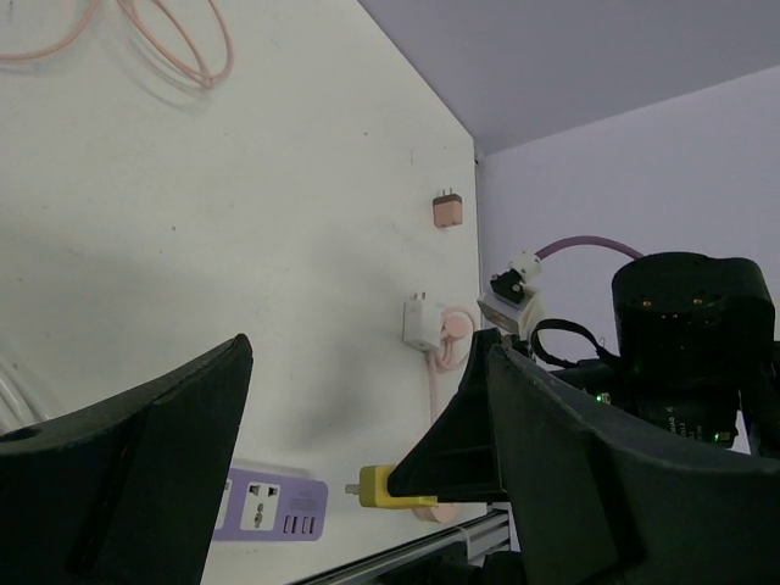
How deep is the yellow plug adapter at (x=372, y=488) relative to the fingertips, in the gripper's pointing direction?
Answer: Around 2.2 cm.
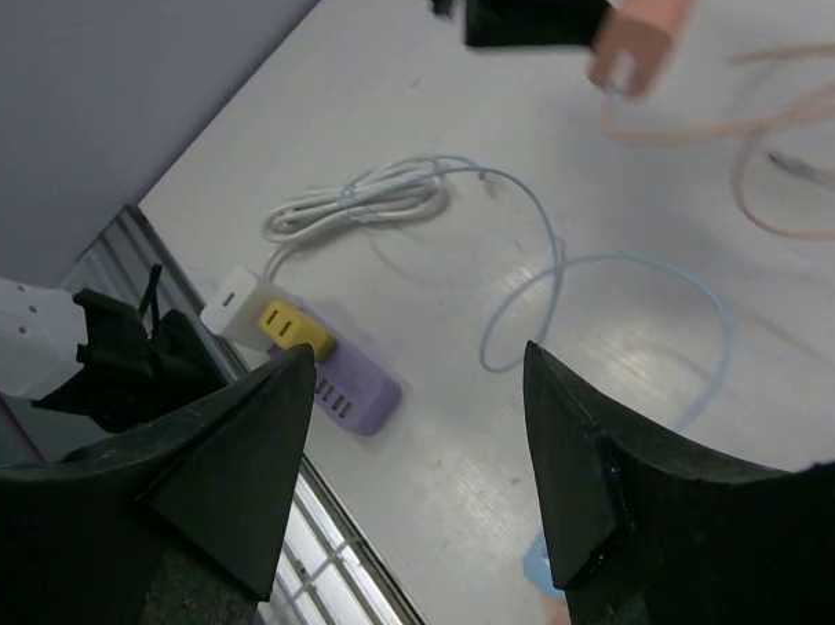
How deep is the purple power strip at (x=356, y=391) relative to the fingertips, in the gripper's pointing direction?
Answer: Around 12.3 cm.
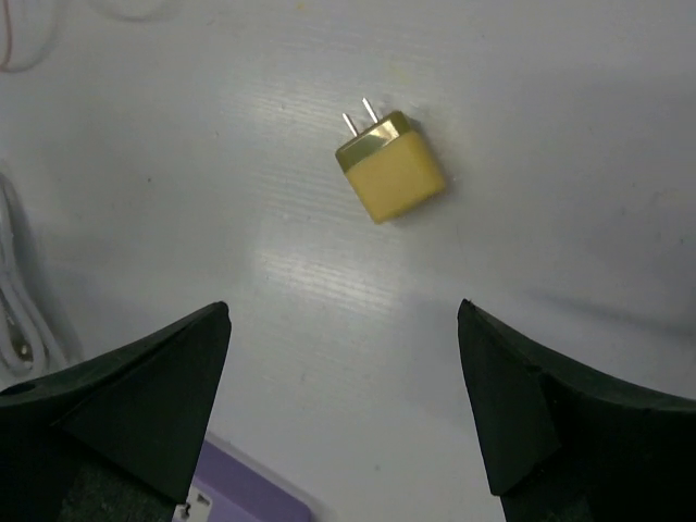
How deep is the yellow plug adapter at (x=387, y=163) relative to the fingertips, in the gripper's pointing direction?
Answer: Around 8.7 cm.
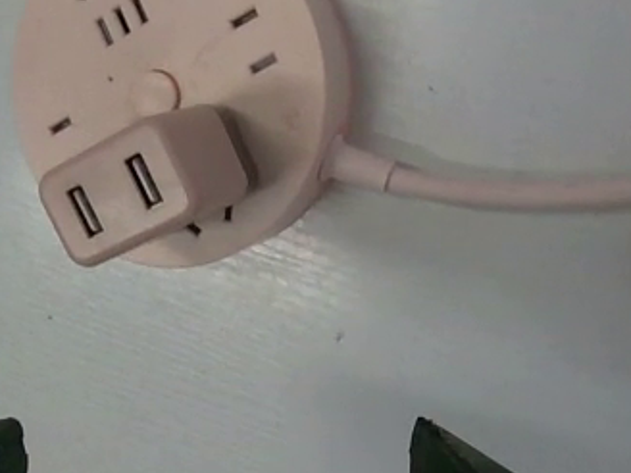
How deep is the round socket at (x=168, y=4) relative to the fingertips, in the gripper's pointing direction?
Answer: Around 12.2 cm.
